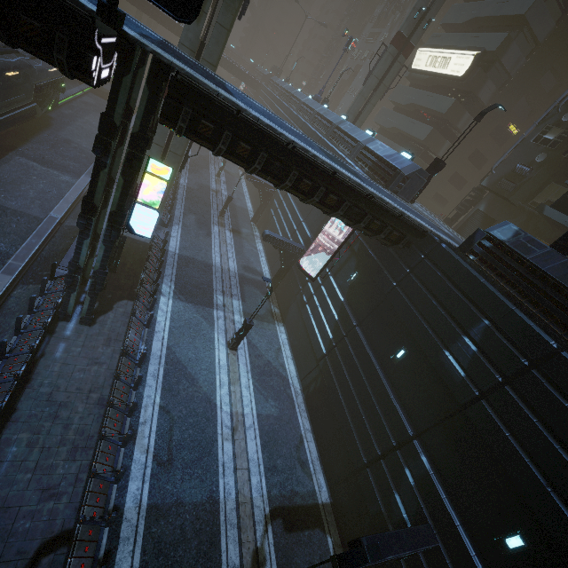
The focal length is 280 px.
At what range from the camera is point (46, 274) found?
602 inches

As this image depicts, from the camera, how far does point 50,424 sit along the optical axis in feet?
34.0

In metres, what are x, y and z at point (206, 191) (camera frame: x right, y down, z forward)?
(-9.10, -10.87, 33.28)

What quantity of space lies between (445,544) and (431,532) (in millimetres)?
460

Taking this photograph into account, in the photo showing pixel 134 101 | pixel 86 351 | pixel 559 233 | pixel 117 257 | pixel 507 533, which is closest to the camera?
pixel 507 533

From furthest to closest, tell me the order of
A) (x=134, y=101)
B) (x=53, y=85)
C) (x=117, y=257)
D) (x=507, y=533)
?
(x=53, y=85)
(x=117, y=257)
(x=134, y=101)
(x=507, y=533)

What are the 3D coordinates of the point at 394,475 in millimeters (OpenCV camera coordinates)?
(4529, 7839, 11641)

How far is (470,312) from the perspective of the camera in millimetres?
10984

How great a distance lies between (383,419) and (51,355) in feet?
48.2

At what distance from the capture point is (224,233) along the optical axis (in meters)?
28.1

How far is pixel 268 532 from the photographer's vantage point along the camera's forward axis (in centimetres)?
1159

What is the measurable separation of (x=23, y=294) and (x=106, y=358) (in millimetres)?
5656

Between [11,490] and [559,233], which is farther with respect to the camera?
[559,233]

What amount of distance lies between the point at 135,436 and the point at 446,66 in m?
42.9

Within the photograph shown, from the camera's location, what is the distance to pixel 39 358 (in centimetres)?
1173

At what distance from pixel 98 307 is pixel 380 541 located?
15558 mm

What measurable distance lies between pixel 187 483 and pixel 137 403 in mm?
3778

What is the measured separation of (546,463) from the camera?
812cm

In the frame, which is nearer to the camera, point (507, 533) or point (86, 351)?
point (507, 533)

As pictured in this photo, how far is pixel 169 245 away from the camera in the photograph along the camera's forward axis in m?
22.0

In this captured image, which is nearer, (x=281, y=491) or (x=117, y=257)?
(x=281, y=491)

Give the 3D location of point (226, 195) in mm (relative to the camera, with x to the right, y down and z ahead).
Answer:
(-7200, -11106, 35719)

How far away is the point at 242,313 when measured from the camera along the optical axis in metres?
20.8
